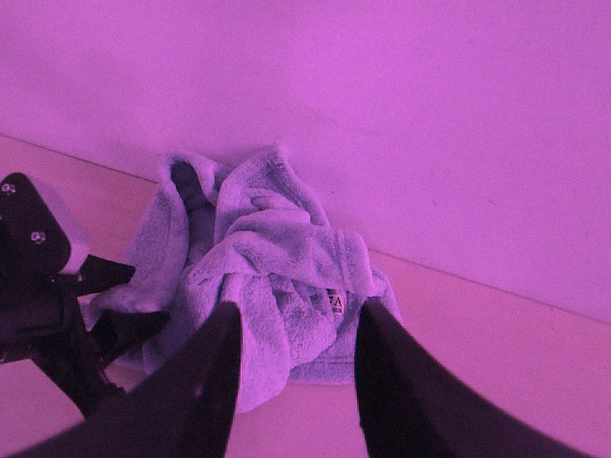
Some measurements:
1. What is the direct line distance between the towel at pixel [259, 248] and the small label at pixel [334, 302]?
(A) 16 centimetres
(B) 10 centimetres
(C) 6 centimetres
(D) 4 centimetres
(B) 10 centimetres
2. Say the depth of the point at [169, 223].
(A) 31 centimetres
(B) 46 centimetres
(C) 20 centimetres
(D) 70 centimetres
(B) 46 centimetres
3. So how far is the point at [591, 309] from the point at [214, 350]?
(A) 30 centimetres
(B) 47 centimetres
(B) 47 centimetres
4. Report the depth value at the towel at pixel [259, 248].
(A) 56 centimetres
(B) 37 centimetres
(B) 37 centimetres
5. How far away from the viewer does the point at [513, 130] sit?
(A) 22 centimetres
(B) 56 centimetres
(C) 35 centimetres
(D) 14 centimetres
(C) 35 centimetres
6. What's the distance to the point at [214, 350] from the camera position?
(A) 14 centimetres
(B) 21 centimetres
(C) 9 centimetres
(C) 9 centimetres
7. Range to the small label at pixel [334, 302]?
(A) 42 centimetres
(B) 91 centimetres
(A) 42 centimetres
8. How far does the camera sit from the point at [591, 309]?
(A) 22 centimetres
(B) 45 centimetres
(B) 45 centimetres
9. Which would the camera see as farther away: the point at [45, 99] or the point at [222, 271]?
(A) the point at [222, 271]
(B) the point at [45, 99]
(B) the point at [45, 99]
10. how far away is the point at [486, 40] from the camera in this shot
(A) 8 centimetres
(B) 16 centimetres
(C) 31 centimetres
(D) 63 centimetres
(C) 31 centimetres
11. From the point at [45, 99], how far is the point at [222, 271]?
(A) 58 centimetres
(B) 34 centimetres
(B) 34 centimetres
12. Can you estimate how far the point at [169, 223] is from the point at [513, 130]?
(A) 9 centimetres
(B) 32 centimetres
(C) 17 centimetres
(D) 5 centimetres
(B) 32 centimetres
